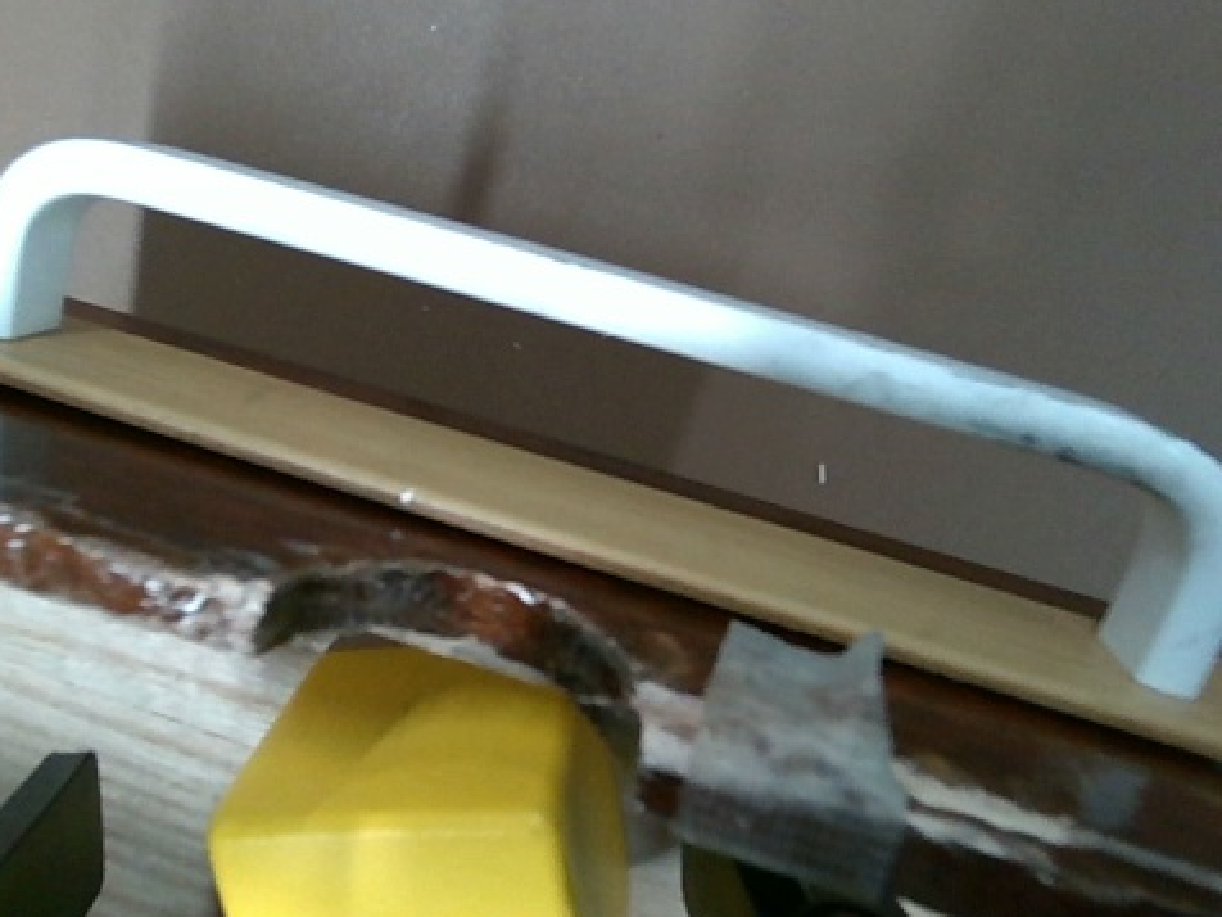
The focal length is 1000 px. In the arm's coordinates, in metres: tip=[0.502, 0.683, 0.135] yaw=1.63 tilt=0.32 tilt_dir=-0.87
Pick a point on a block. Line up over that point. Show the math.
Block: at (427, 854)
Spot straight below the gripper: (402, 781)
Error right in the image ≈ 0.014 m
Error up in the image ≈ 0.013 m (measured parallel to the ground, though from here the point appears below the landing spot)
Image right, in the arm's axes = (cos(yaw), sin(yaw)) = (cos(1.63), sin(1.63)) = (-0.059, 0.998)
Image up, in the arm's axes = (-sin(yaw), cos(yaw)) = (-0.998, -0.059)
Move = error right × image right + error up × image up = 0.014 × (-0.059, 0.998) + 0.013 × (-0.998, -0.059) = (-0.014, 0.013) m
New position = tip + move = (0.502, 0.683) + (-0.014, 0.013) = (0.488, 0.696) m
Distance to move = √((-0.014)² + 0.013²) = 0.019 m
Lined up before moving (within 0.02 m)? 0.019 < 0.02, so yes
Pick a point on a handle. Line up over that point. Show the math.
Handle: at (617, 312)
Spot straight below the gripper: (402, 781)
Error right in the image ≈ 0.034 m
Error up in the image ≈ 0.081 m
Image right, in the arm's axes = (cos(yaw), sin(yaw)) = (cos(1.63), sin(1.63)) = (-0.059, 0.998)
Image up, in the arm's axes = (-sin(yaw), cos(yaw)) = (-0.998, -0.059)
Move = error right × image right + error up × image up = 0.034 × (-0.059, 0.998) + 0.081 × (-0.998, -0.059) = (-0.083, 0.029) m
New position = tip + move = (0.502, 0.683) + (-0.083, 0.029) = (0.419, 0.712) m
Distance to move = √((-0.083)² + 0.029²) = 0.088 m
Lined up before moving (within 0.02 m)? 0.088 ≥ 0.02, so no
